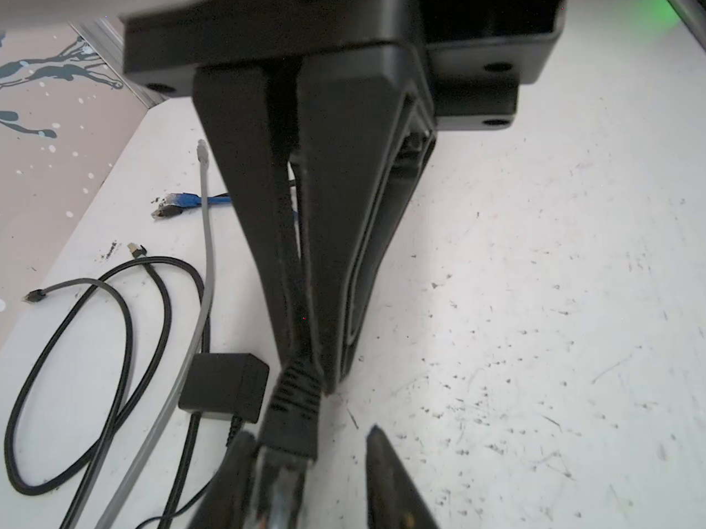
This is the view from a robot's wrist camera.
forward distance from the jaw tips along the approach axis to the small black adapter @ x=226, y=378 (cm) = 11.2
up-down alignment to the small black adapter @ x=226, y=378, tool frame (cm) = down by 9.6
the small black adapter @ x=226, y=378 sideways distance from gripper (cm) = left by 4.9
